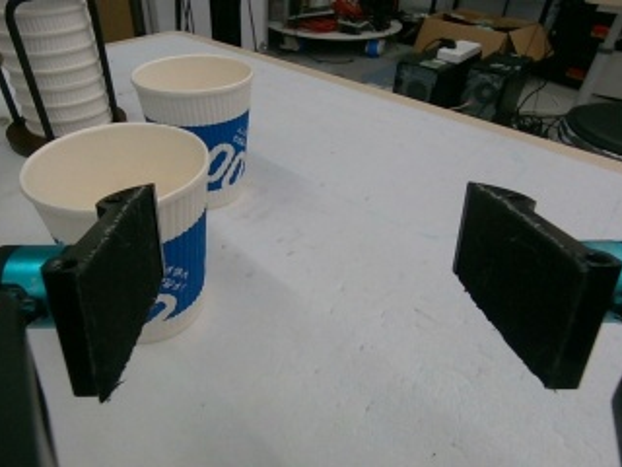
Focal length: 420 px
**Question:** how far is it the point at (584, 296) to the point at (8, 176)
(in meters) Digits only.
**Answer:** 0.393

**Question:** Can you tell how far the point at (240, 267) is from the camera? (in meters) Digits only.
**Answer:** 0.261

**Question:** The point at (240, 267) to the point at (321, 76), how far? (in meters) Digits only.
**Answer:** 0.378

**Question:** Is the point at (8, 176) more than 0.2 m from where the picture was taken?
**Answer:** Yes.

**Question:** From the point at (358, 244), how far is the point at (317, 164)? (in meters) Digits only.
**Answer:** 0.110

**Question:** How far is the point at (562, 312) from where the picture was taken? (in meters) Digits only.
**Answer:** 0.074

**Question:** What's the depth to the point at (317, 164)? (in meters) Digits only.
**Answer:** 0.370

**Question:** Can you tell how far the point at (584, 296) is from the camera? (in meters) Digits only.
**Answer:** 0.070

